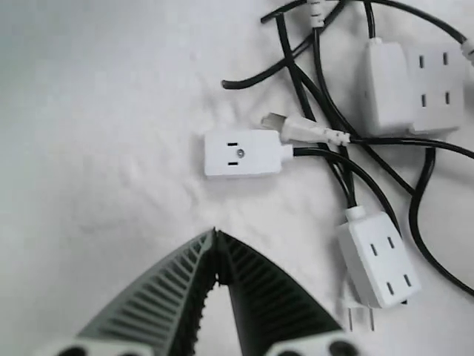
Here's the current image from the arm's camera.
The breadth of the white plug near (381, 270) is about 1.3 inches.
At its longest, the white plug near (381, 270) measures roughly 2.2 inches.
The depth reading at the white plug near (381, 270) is 7.0 inches.
